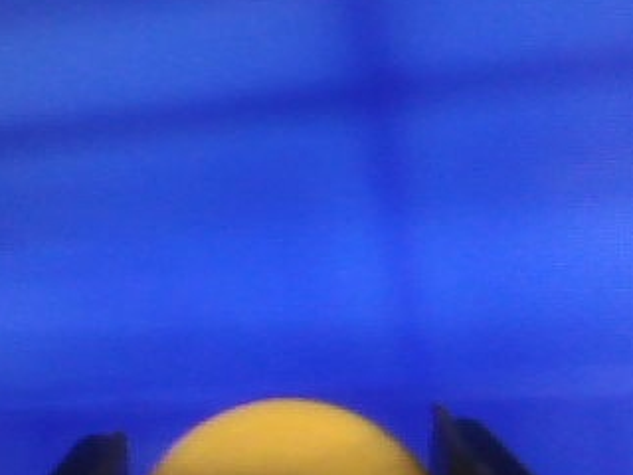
**Question:** Need to know if pixel (91, 60) is further from the camera than pixel (153, 325). Write 1 for yes and 0 for no.
**Answer:** 0

**Question:** For this image, determine the depth of pixel (58, 38).
**Answer:** 110 mm

**Question:** How far does pixel (216, 190) sit from pixel (194, 305)?
**Answer:** 45 mm

**Question:** Report the depth value at pixel (216, 190).
**Answer:** 144 mm

